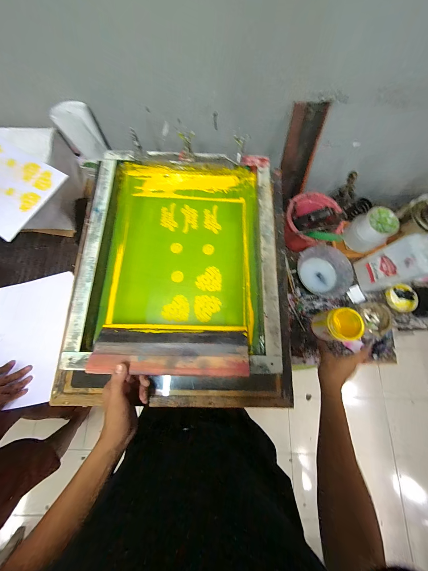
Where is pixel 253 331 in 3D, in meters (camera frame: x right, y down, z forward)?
(0.085, 0.097, 0.437)

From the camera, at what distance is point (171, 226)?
0.497 m

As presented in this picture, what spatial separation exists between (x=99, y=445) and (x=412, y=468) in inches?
72.63

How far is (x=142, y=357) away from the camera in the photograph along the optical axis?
0.361 meters

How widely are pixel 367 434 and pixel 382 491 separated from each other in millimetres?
273

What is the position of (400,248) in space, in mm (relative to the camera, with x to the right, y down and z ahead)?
(457, -90, 500)

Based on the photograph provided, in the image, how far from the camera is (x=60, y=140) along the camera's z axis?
583 mm

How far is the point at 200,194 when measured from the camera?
52.7 centimetres

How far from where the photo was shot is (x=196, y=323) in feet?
1.439

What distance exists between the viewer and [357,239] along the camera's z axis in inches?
23.16

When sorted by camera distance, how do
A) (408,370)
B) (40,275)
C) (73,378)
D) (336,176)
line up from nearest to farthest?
(73,378), (40,275), (336,176), (408,370)

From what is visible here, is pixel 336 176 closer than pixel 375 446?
Yes

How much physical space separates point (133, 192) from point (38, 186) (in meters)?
0.248

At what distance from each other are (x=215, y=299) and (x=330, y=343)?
389 millimetres

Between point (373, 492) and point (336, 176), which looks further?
point (373, 492)

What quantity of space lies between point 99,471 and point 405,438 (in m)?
1.809

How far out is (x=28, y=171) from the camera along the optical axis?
1.764 ft

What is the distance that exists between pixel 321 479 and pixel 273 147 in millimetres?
826

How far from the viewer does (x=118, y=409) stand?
0.335m

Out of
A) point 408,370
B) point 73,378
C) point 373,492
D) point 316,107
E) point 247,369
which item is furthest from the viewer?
point 408,370

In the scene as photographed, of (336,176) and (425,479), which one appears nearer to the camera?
(336,176)

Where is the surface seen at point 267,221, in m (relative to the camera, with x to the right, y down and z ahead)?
(0.121, -0.146, 0.464)

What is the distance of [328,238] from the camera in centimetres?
53.8
